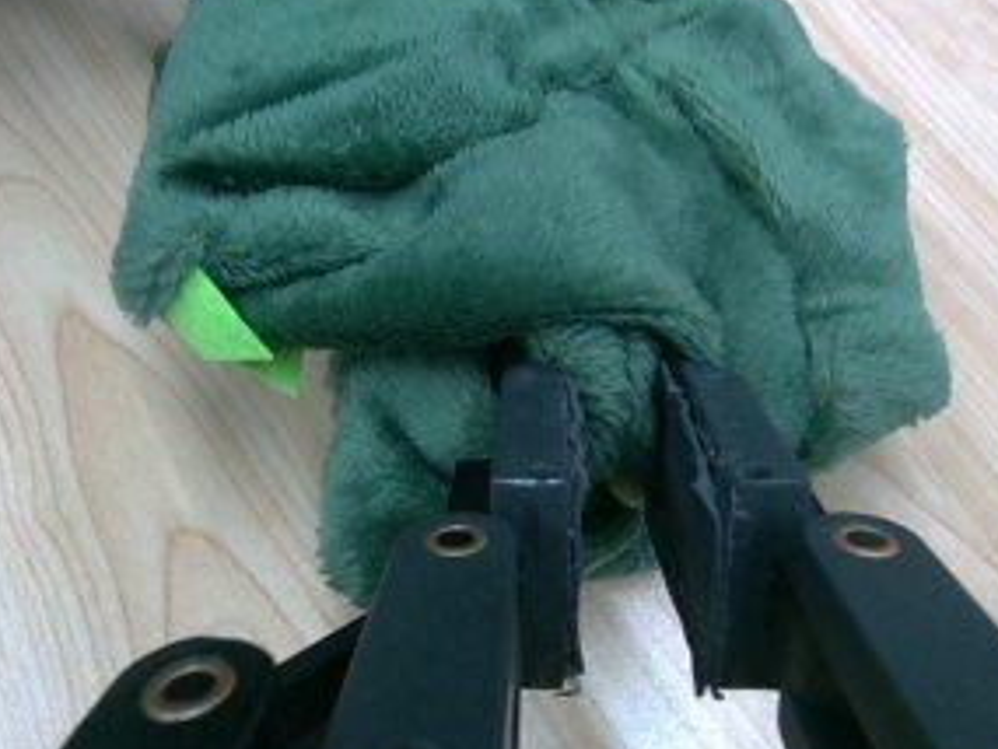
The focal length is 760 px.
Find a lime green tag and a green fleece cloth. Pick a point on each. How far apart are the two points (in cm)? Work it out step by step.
Lime green tag: at (204, 320), depth ≈ 10.0 cm
Green fleece cloth: at (541, 152), depth ≈ 9.5 cm
Gap across the image ≈ 4.9 cm
Depth gap = 10.0 - 9.5 = 0.5 cm
Total distance = √(gap across the image² + depth gap²) = √(4.9² + 0.5²) = 4.9 cm
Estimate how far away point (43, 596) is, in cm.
13.2
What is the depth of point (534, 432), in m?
0.08
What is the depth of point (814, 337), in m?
0.12
